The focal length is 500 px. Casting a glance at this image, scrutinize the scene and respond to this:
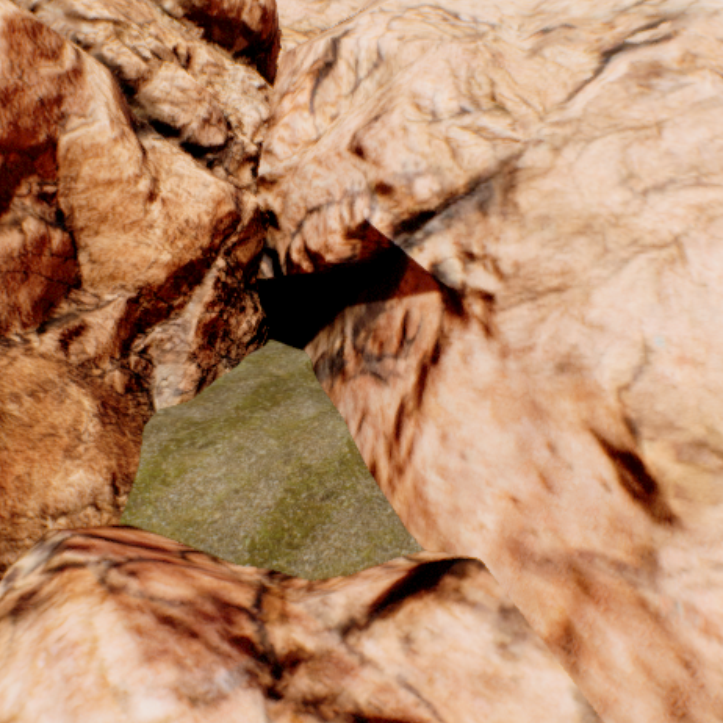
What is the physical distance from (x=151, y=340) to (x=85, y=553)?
580 centimetres

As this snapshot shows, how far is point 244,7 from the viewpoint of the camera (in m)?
12.6

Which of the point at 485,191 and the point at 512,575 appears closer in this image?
the point at 512,575

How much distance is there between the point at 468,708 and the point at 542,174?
305 inches

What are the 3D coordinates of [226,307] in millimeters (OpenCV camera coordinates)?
(-3600, -1431, 12912)

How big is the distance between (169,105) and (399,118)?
16.7 feet

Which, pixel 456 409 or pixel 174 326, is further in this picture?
pixel 174 326

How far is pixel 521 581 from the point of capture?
23.6 ft

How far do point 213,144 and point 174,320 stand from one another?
171 inches

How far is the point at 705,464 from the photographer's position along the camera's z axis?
5.95m

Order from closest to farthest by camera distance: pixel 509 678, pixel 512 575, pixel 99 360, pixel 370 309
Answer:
pixel 509 678, pixel 512 575, pixel 99 360, pixel 370 309

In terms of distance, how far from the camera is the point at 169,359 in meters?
12.1

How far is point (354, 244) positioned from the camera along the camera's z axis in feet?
35.6

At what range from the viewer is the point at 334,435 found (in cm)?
1136

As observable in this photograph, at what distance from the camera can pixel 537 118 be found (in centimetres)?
919

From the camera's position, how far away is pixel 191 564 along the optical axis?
25.3 ft

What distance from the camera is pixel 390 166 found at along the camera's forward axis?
9.69 metres

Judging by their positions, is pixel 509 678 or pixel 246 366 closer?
pixel 509 678

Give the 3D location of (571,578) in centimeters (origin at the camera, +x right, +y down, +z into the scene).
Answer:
(265, 275, 668)

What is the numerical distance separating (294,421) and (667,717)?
8.14m

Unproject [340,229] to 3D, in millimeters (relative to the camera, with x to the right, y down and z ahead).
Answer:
(-496, -2893, 10864)

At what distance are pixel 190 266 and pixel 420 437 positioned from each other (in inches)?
256

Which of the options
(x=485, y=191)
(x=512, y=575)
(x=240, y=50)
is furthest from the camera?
(x=240, y=50)
